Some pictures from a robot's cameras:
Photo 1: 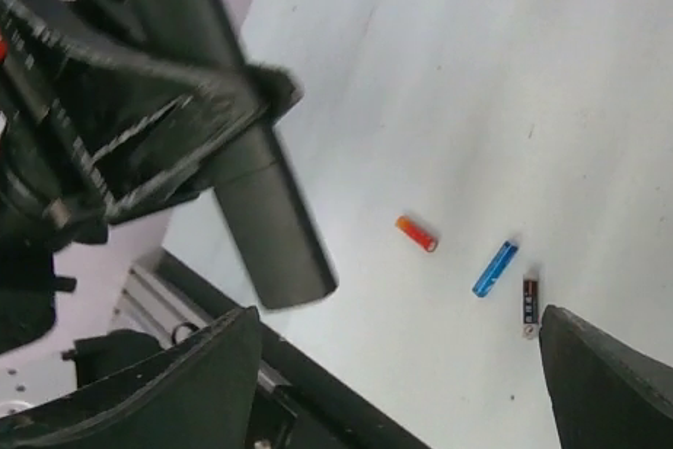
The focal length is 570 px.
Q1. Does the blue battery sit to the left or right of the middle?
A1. Right

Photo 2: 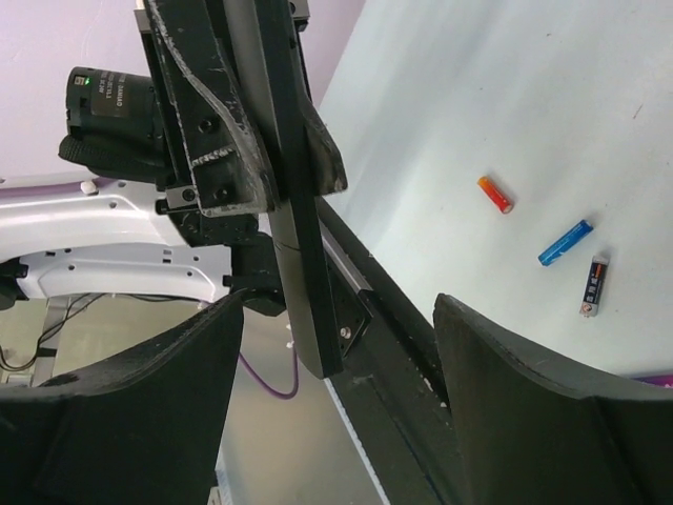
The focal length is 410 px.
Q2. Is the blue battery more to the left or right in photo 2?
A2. Right

